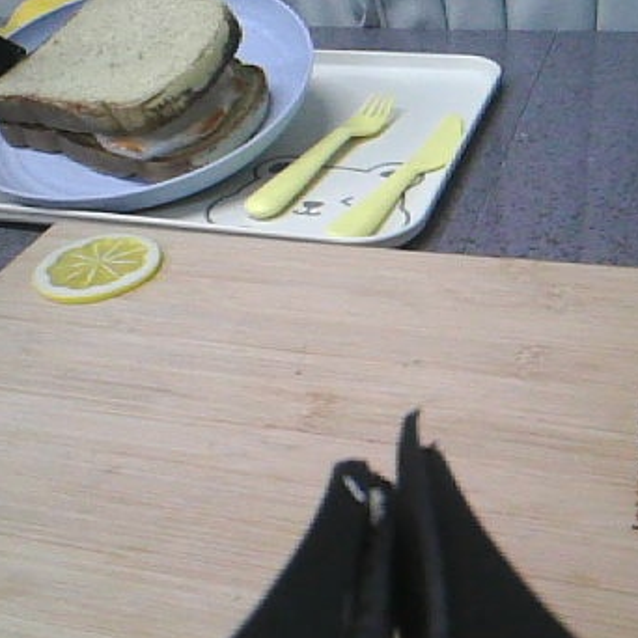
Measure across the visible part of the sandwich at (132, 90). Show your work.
True span ≈ 14.7 cm
Endpoints: (22, 147), (241, 34)
Span in pixels = sqrt((241 - 22)^2 + (147 - 34)^2) = 246 px
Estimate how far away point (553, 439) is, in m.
0.320
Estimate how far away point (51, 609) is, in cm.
27.6
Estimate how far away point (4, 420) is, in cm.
35.0
